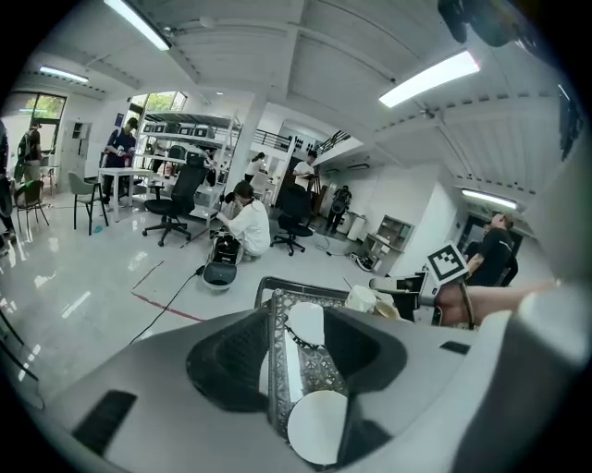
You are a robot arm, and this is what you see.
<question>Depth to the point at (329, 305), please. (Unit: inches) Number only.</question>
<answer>20.2</answer>
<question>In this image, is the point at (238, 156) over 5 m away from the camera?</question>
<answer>Nope.</answer>
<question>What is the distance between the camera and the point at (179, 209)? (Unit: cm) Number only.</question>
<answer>148.5</answer>
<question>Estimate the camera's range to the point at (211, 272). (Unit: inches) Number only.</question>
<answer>49.9</answer>
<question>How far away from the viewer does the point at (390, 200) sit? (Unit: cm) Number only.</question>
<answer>314.1</answer>
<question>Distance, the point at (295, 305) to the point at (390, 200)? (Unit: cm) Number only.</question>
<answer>389.6</answer>
